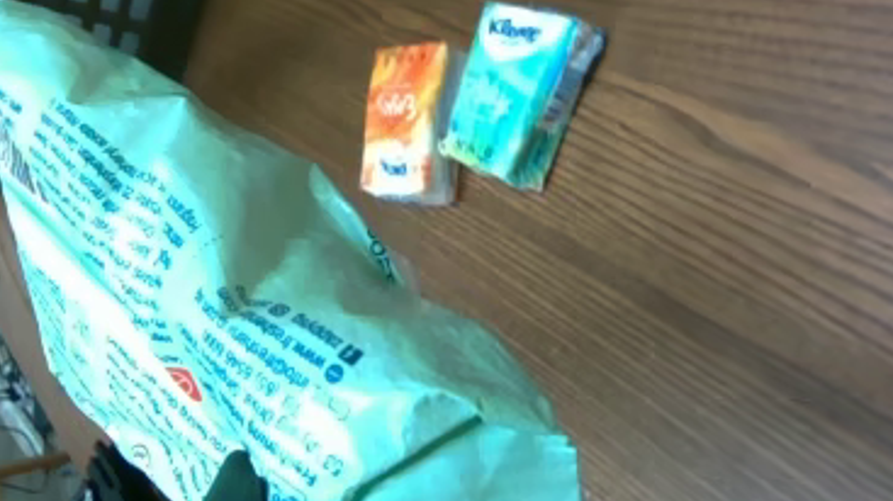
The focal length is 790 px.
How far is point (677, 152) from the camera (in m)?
0.312
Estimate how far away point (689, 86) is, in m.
0.312
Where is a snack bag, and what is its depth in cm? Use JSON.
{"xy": [405, 173], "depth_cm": 37.4}
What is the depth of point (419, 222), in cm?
40.4
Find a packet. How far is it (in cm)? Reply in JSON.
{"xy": [242, 334], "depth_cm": 9.1}
